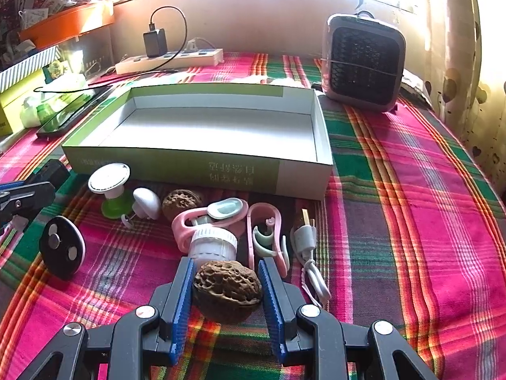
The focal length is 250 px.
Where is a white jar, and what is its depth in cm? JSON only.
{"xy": [211, 243], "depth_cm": 13.3}
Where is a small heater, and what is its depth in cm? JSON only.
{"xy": [363, 51], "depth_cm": 23.9}
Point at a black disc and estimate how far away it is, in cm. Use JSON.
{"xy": [62, 245], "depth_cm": 14.2}
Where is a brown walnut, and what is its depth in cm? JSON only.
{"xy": [227, 290], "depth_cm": 9.9}
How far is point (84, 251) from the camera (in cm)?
14.6
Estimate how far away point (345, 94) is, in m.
0.29
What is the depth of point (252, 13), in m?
0.49
